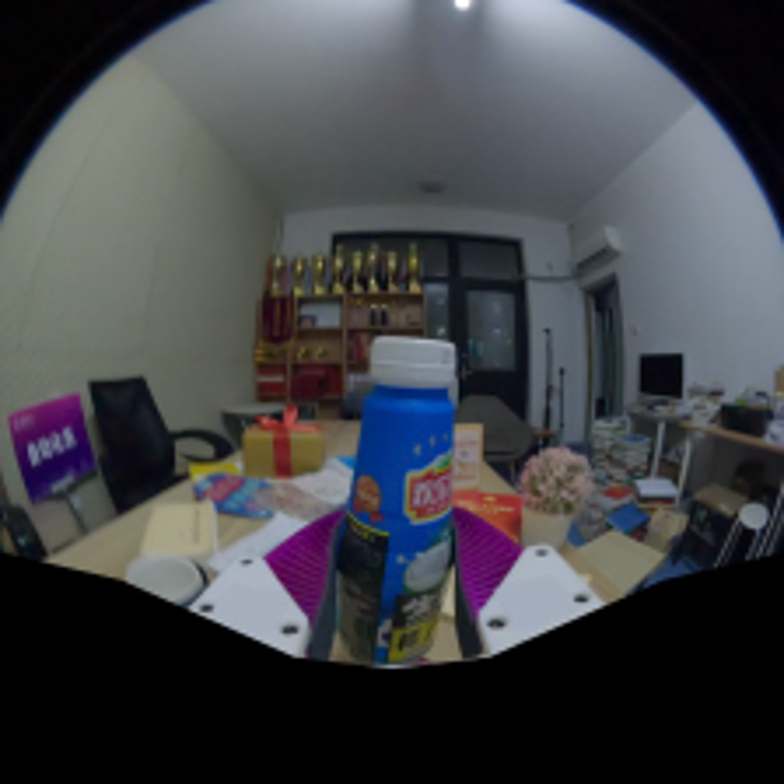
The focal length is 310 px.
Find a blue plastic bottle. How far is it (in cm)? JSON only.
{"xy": [404, 491], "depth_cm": 9.9}
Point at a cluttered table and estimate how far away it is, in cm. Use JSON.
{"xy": [194, 533], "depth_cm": 37.0}
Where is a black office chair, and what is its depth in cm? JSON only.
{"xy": [148, 435], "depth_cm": 119.4}
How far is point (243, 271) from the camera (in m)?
2.649
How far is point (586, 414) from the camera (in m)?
3.460
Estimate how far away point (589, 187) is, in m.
2.240
